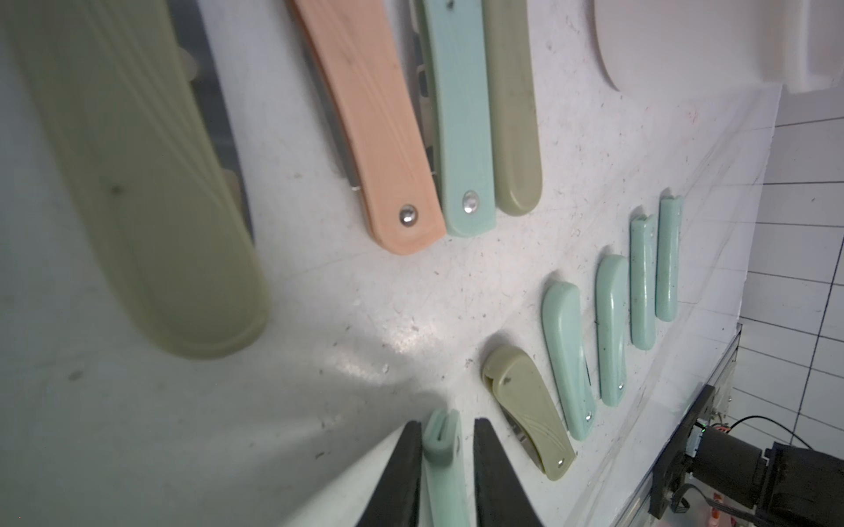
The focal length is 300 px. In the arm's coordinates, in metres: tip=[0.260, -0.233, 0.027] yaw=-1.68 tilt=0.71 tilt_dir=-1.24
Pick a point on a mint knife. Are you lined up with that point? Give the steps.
Mint knife: at (440, 451)
Spot straight below the gripper: (414, 410)
Gap right in the picture ≈ 0.001 m
Gap up in the picture ≈ -0.007 m
Picture right, in the arm's axes = (cos(yaw), sin(yaw)) = (cos(-1.68), sin(-1.68)) = (-0.109, -0.994)
Picture up, in the arm's axes = (-sin(yaw), cos(yaw)) = (0.994, -0.109)
Move = gap right × picture right + gap up × picture up = 0.001 × (-0.109, -0.994) + (-0.007) × (0.994, -0.109) = (-0.007, 0.000) m
Goal = tip + move = (0.260, -0.233) + (-0.007, 0.000) = (0.253, -0.233) m
Length of the move = √((-0.007)² + 0.000²) = 0.007 m
Lined up (within 0.02 m)? 0.007 < 0.02, so yes
